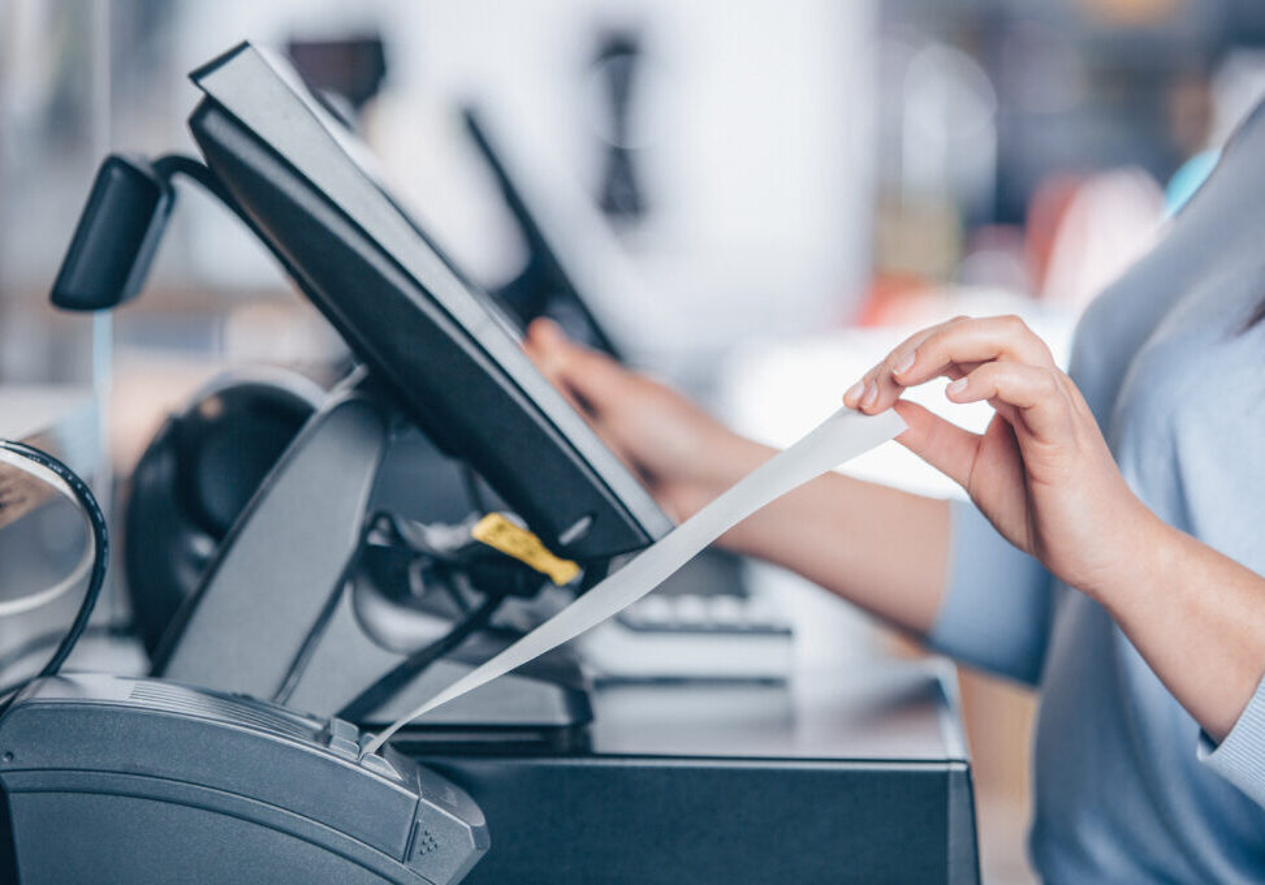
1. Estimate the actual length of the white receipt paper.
27.1 centimetres
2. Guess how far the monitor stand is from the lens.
101.3 centimetres
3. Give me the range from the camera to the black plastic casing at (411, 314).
92.1 centimetres
